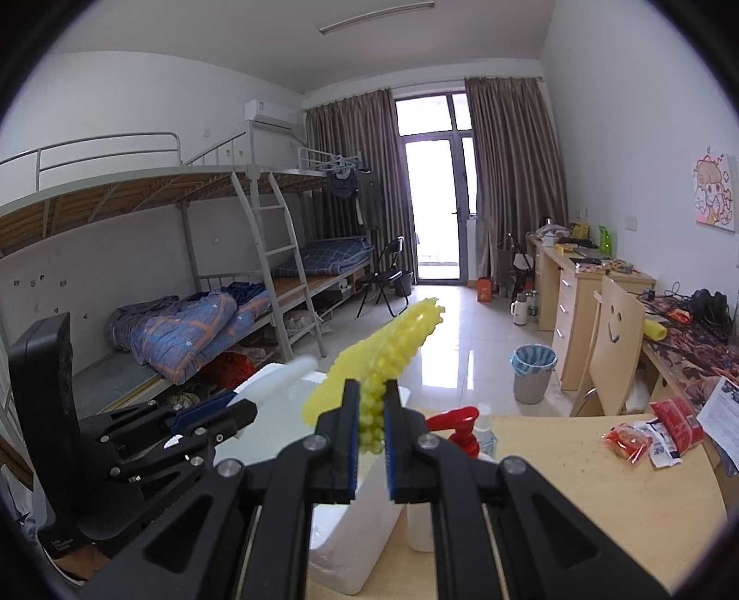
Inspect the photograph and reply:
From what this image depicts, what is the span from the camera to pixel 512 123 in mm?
2430

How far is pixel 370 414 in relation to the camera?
0.10 m

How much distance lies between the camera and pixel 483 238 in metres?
3.11

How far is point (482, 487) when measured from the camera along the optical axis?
5.9 cm

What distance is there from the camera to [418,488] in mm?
62

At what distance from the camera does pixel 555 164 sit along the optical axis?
2386mm

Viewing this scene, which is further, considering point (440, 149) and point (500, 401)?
point (440, 149)

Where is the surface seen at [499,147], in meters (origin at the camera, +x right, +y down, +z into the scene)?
(1.485, -1.917, 2.589)

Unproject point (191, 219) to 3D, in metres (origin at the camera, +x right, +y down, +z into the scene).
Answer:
(-1.647, -0.882, 2.145)

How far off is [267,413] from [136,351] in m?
1.58

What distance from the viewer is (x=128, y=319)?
138.6 centimetres

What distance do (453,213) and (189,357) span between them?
3243mm

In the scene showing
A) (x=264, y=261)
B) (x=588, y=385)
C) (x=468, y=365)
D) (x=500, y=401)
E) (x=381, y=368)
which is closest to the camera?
(x=381, y=368)

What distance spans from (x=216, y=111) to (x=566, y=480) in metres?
3.52

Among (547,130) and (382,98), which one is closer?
(547,130)

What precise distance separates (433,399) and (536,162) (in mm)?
2895

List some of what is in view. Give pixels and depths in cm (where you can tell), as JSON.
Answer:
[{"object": "box", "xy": [351, 545], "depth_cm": 15.1}, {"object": "yellow foam net sleeve", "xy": [384, 356]}]

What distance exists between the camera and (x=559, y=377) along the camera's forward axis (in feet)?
4.63
